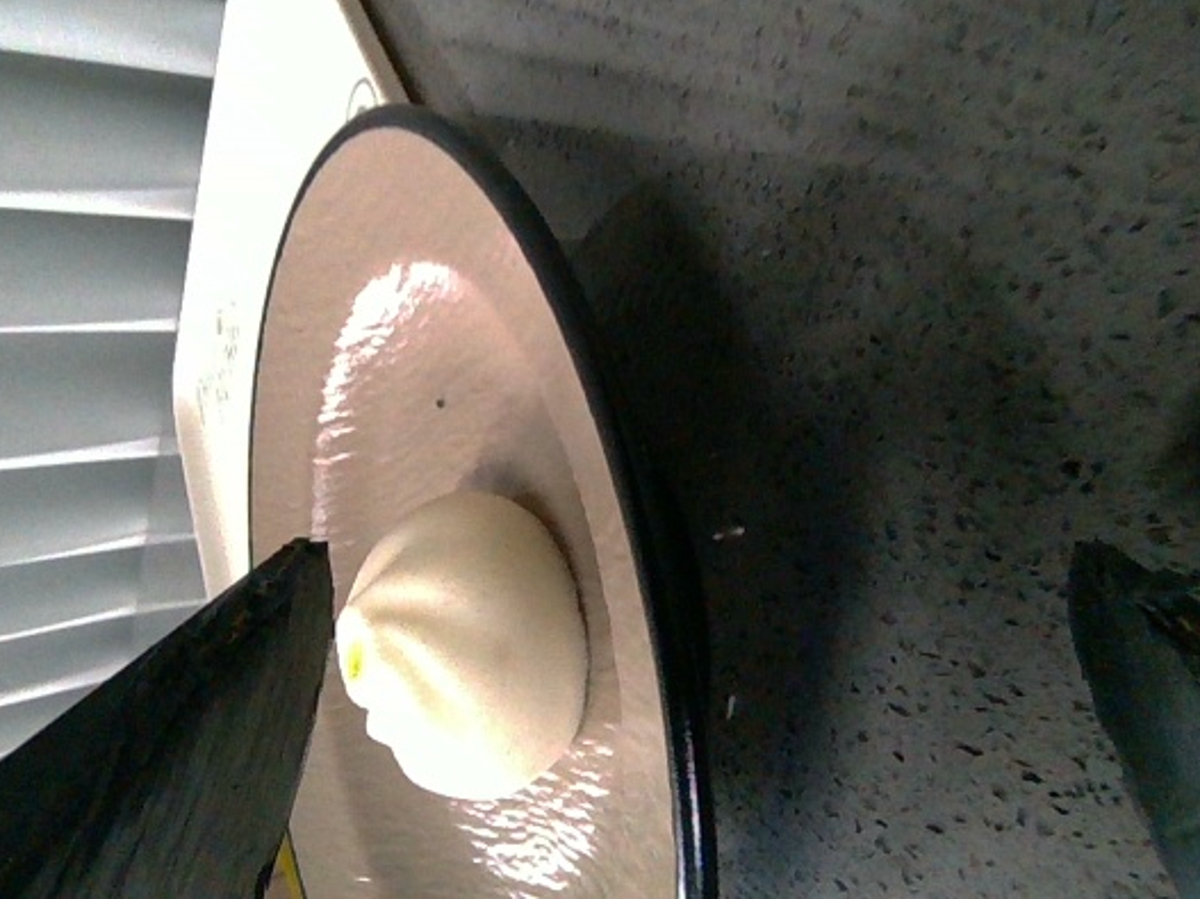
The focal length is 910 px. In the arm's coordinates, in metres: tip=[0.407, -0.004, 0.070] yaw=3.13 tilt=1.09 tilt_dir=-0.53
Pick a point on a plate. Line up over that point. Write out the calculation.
Plate: at (429, 365)
Going straight down, the gripper lands at: (960, 517)
Error right in the picture ≈ -0.128 m
Error up in the picture ≈ 0.013 m
Picture right, in the arm's axes = (cos(yaw), sin(yaw)) = (cos(3.13), sin(3.13)) = (-1.000, 0.012)
Picture up, in the arm's axes = (-sin(yaw), cos(yaw)) = (-0.012, -1.000)
Move = error right × picture right + error up × picture up = -0.128 × (-1.000, 0.012) + 0.013 × (-0.012, -1.000) = (0.128, -0.015) m
Goal = tip + move = (0.407, -0.004) + (0.128, -0.015) = (0.535, -0.019) m
Length of the move = √(0.128² + (-0.015)²) = 0.129 m
Lined up before the move (within 0.02 m)? 0.129 ≥ 0.02, so no
